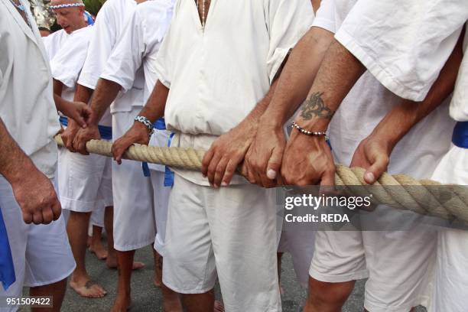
Of the two, pixel (x=438, y=203) and the white trousers @ (x=131, y=195), the one nearest the camera is pixel (x=438, y=203).
The photo places pixel (x=216, y=116) at a depth of 1.81m.
Out of pixel (x=119, y=128) and pixel (x=204, y=257), closest to the camera is pixel (x=204, y=257).
In the real scene, pixel (x=204, y=257) and the white trousers @ (x=131, y=195) are separated by 0.65m, point to point.
The vector from pixel (x=119, y=128) to pixel (x=216, y=116) has a length of 0.82m.
